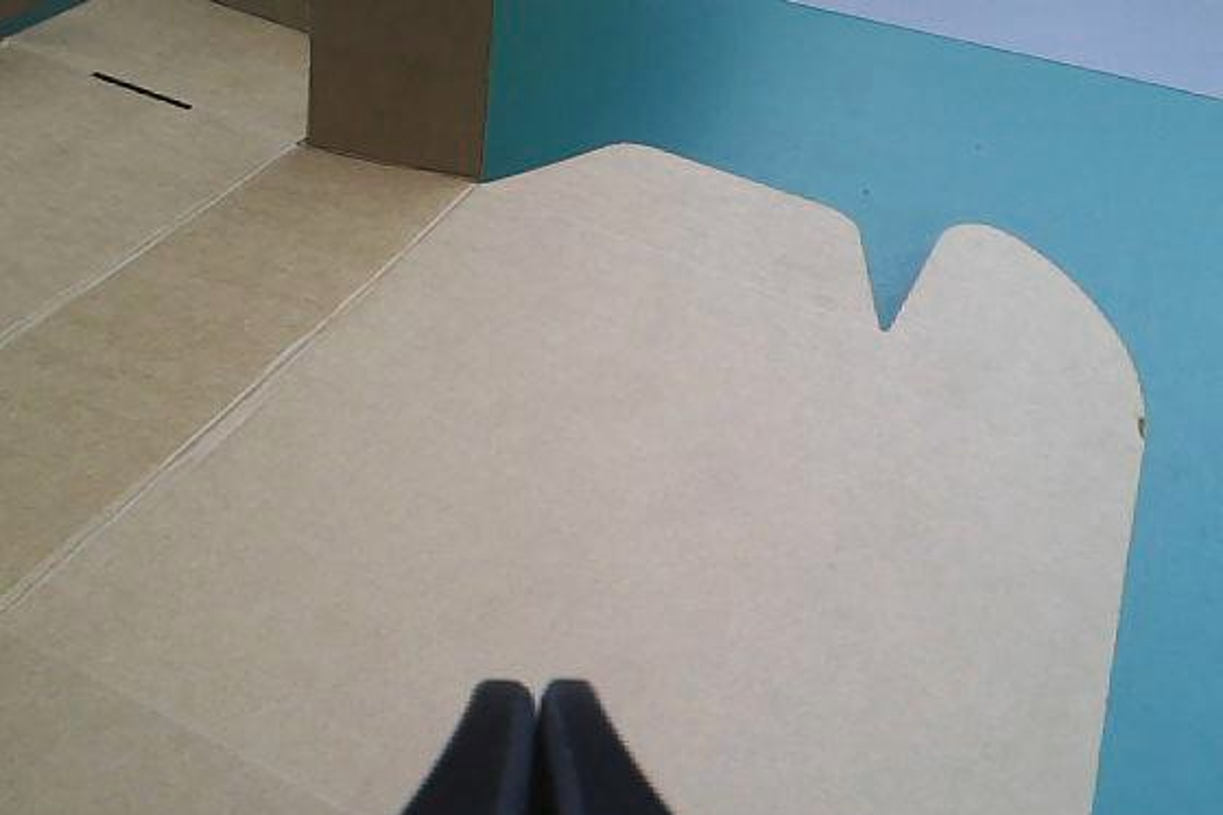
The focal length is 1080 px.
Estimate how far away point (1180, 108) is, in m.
0.618
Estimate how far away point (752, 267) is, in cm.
46.5
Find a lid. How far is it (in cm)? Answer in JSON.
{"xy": [590, 483], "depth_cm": 36.2}
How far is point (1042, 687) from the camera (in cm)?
32.2
